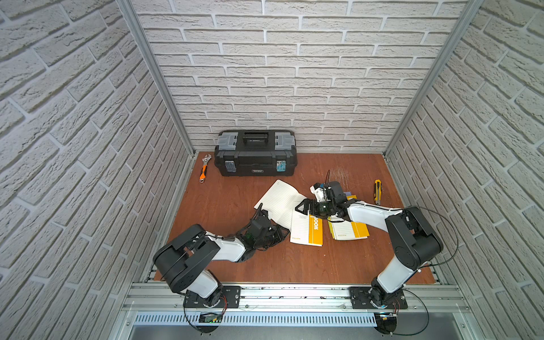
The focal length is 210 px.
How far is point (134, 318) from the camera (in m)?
0.71
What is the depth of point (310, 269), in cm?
82.2
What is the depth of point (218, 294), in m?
0.67
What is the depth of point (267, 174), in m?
1.13
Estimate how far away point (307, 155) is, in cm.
122.2
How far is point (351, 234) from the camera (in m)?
0.88
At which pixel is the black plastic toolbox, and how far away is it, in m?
(238, 152), 0.980 m
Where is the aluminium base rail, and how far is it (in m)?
(264, 312), 0.731 m
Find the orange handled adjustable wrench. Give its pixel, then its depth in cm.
(203, 173), 110.8 cm
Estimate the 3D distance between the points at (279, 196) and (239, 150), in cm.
29.4
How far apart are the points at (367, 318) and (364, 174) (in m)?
0.67
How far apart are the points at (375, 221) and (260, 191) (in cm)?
60.2
